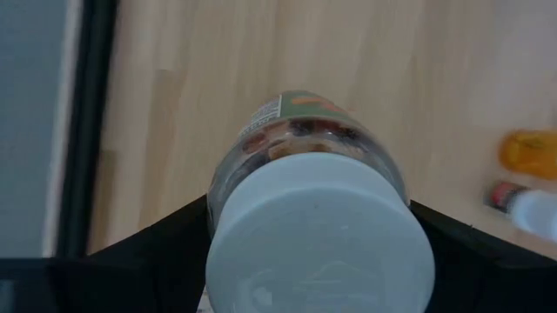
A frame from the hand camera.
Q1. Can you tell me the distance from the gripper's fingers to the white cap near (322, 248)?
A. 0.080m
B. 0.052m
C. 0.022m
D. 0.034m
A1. B.

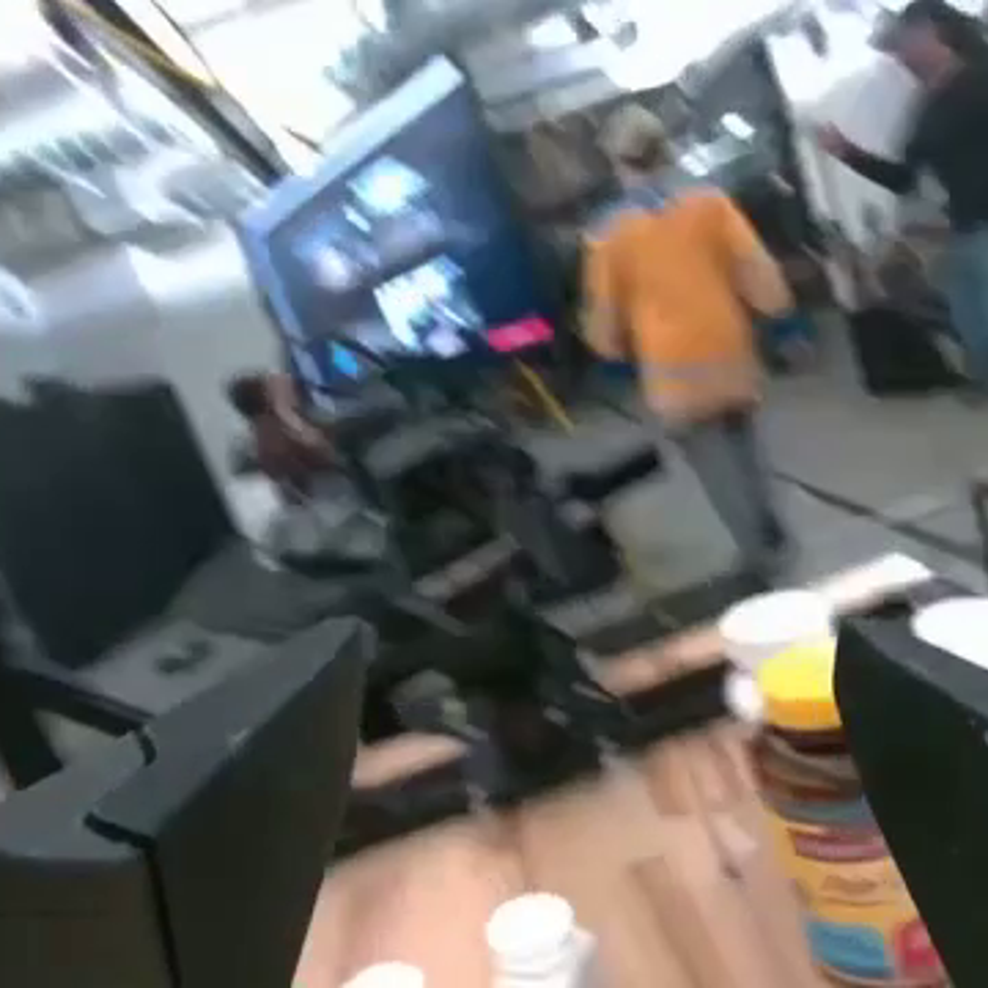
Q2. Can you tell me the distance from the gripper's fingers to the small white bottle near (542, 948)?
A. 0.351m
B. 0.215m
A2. A.

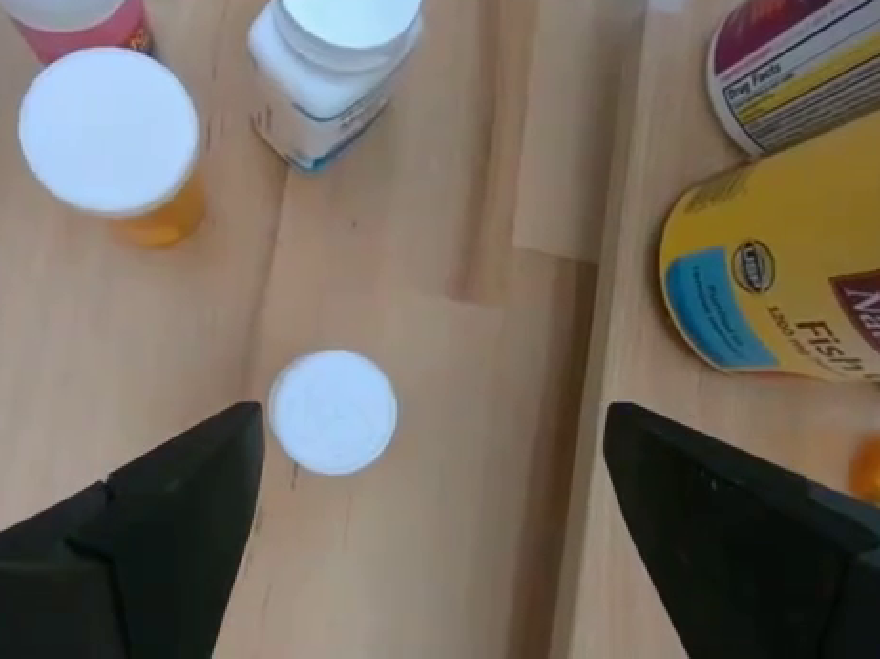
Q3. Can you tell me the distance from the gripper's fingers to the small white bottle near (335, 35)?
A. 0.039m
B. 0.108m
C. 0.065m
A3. B.

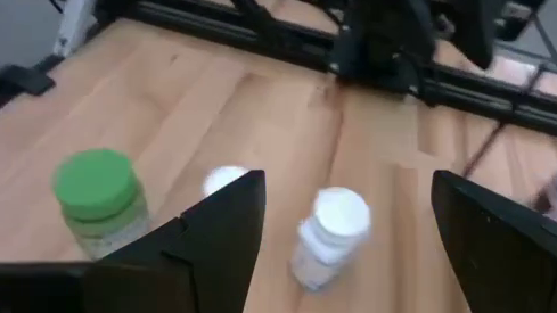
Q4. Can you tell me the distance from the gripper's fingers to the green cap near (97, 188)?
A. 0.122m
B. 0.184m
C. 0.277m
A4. B.

